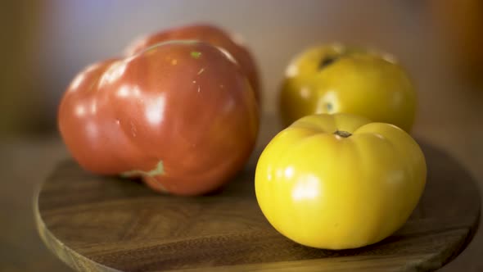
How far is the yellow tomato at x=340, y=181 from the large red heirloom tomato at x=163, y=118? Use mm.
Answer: 107
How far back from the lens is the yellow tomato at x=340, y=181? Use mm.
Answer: 412
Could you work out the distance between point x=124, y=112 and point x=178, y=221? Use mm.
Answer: 67
